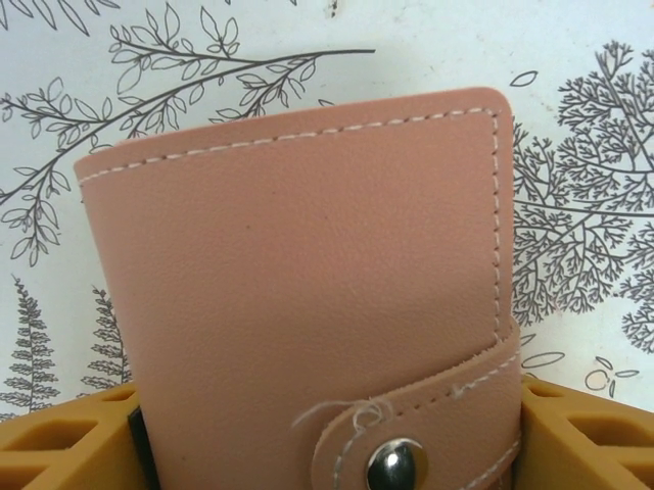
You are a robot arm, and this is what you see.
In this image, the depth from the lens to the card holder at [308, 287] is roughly 5.7 centimeters.
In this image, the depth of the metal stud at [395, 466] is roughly 5.7 centimeters.
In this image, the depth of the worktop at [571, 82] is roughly 8.3 centimeters.
